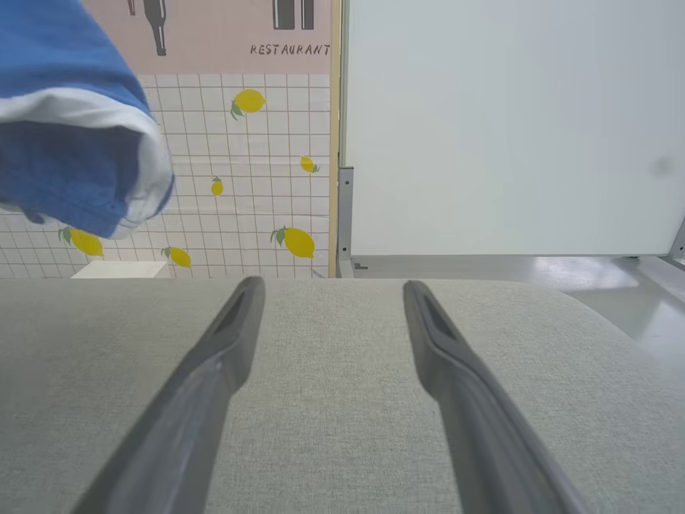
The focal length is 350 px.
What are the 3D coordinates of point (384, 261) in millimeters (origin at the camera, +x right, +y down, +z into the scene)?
(139, 17, 1192)

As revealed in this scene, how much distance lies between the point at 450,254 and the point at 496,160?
12.40 inches

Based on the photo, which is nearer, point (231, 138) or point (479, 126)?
point (231, 138)

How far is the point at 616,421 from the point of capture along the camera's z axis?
0.904 ft

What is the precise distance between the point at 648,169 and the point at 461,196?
0.558 metres

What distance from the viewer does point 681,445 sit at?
0.260 meters

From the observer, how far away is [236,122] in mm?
806

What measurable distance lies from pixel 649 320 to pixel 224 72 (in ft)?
4.176

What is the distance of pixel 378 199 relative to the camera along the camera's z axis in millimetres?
1077

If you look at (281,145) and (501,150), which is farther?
(501,150)

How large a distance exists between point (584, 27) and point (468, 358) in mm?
1176

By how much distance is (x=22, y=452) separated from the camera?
21.4 cm

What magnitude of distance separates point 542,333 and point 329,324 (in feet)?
0.719

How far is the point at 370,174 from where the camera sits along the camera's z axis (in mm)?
1041

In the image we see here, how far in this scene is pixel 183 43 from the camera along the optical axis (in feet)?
2.394

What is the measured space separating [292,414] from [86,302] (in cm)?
29.1

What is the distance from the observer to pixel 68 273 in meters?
0.957

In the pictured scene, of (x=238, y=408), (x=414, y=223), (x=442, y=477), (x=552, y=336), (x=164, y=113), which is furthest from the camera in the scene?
(x=414, y=223)

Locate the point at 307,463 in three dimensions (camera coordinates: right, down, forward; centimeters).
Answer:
(-2.2, 13.2, 22.3)

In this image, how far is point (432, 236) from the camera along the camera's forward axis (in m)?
1.138

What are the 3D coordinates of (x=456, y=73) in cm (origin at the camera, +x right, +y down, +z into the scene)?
(29.8, -48.0, 93.5)

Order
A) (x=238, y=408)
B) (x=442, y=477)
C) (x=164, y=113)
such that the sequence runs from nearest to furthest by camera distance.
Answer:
(x=442, y=477), (x=238, y=408), (x=164, y=113)
